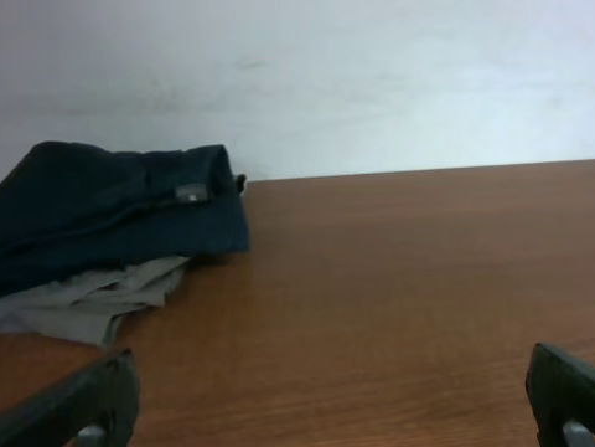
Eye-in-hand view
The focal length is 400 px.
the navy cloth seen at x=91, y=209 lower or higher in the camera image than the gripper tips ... higher
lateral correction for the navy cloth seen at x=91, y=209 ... left
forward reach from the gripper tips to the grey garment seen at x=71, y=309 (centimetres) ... 20.5
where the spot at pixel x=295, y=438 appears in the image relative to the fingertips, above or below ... below
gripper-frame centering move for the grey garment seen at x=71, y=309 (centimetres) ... 22.8 to the left, 14.5 down
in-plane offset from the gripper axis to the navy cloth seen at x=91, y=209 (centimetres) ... 22.7 to the left, 7.8 down
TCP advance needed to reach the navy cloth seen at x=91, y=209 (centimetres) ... 26.8
